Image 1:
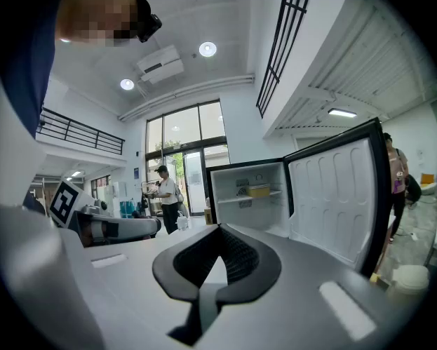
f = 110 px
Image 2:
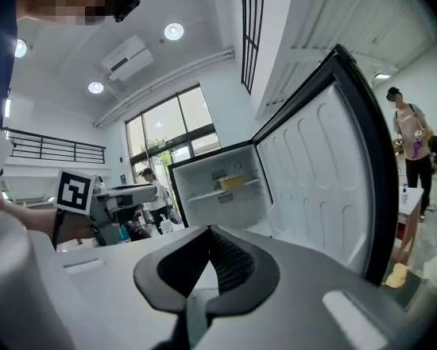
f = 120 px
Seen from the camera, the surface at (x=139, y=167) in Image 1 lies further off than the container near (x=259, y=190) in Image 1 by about 293 centimeters.
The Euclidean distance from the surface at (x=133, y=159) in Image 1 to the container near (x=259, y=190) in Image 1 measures 467 centimeters.
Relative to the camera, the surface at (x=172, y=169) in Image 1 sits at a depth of 366 centimeters.
